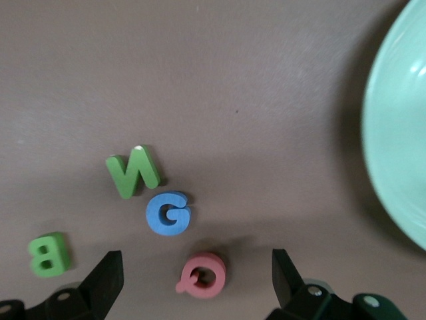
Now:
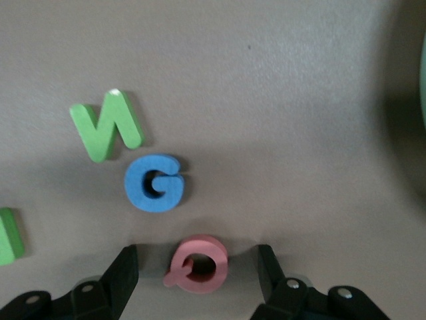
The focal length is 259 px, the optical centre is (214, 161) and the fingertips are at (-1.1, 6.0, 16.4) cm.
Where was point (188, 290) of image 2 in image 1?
[195, 295]
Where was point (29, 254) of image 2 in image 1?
[74, 267]
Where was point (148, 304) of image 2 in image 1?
[164, 306]
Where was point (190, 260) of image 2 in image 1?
[196, 272]
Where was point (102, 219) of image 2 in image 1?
[128, 240]
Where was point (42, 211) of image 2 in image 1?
[83, 235]
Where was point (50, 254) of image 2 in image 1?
[89, 267]
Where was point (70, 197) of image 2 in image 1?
[105, 224]
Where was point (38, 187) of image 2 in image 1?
[81, 217]
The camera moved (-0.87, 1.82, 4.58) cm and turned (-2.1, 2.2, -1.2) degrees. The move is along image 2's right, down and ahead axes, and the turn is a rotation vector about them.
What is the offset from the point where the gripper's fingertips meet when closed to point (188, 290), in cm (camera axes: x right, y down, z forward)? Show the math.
In image 1: (195, 295)
Lens distortion: small
With the camera's turn undone = (195, 295) rotated by (2.1, -2.2, 1.2) degrees = (183, 283)
Parallax in y = 283 − 290 = -7 px, too small to triangulate
Depth by eye ≈ 14.5 cm
Right of the camera = (x − centre x) × depth ÷ focal length = (188 − 214) × 14.5 ÷ 259 = -1.5 cm
Down from the camera = (y − centre y) × depth ÷ focal length = (290 − 161) × 14.5 ÷ 259 = 7.2 cm
Offset = (right, down, depth) − fingertips = (-1.5, 7.2, 14.5) − (-1.1, 6.0, 16.4) = (-0.4, 1.2, -1.9) cm
Between the fingers? maybe
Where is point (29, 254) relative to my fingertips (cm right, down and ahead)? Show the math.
In image 1: (74, 267)
Lens distortion: small
With the camera's turn undone = (74, 267) rotated by (2.1, -2.2, 1.2) degrees = (61, 255)
Parallax in x = 61 − 29 = 32 px
Pixels from centre = 61 − 214 = -153 px
Depth = (focal length × move right − pixels from centre × move ahead) ÷ parallax = (259 × (-0.87) − (-153) × 4.58) ÷ 32 = (-225.33 − (-700.74)) ÷ 32 = 475.41 ÷ 32 = 14.9 cm
Right of the camera ≈ -10.8 cm
Down from the camera ≈ 5.4 cm
Offset = (right, down, depth) − fingertips = (-10.8, 5.4, 14.9) − (-1.1, 6.0, 16.4) = (-9.7, -0.6, -1.5) cm
Between the fingers? no
